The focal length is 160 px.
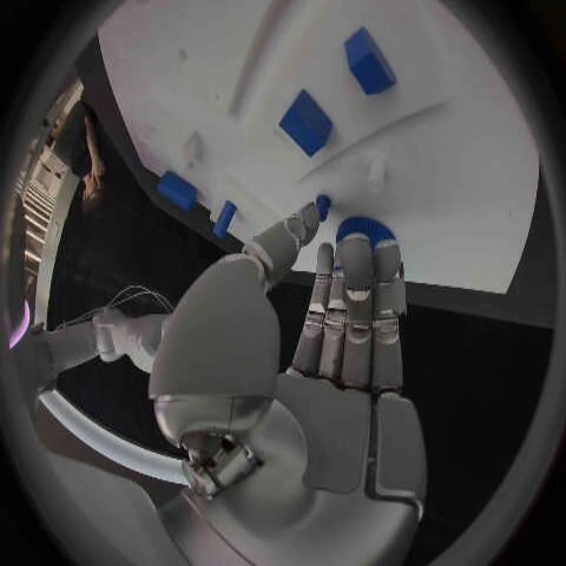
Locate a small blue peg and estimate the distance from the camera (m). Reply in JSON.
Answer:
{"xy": [322, 206], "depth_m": 0.119}

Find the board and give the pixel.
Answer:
(235,48)

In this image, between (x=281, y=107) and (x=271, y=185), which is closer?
(x=281, y=107)

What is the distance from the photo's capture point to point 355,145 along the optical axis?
0.233ft

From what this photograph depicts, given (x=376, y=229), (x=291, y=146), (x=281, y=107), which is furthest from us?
(x=376, y=229)

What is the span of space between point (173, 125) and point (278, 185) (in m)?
0.117

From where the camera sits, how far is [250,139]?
9.4 centimetres

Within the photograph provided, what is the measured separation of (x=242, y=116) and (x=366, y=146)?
0.079 meters

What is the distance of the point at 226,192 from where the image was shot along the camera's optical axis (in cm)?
16.8

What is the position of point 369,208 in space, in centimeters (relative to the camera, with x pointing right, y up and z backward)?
(6.4, 4.6, -10.7)

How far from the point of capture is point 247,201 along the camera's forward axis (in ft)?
0.554

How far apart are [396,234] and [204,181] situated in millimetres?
226

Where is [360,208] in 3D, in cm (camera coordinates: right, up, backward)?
(5.8, 4.8, -11.3)

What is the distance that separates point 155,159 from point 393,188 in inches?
11.70

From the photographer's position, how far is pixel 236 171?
0.140 m

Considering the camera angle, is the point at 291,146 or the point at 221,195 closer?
the point at 291,146

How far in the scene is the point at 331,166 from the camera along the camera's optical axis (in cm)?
9.2

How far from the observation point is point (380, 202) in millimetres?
97

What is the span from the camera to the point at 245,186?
0.156 meters
